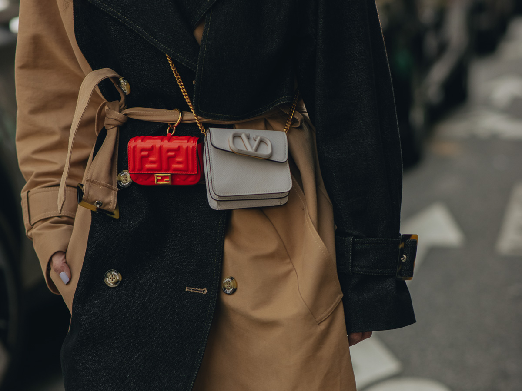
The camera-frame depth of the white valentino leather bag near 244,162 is 1086 millimetres.
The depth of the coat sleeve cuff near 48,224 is 1224 millimetres.
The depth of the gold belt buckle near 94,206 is 1127 millimetres.
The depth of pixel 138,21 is 1095 millimetres.
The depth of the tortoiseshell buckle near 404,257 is 1143 millimetres.
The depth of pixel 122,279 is 1136 millimetres.
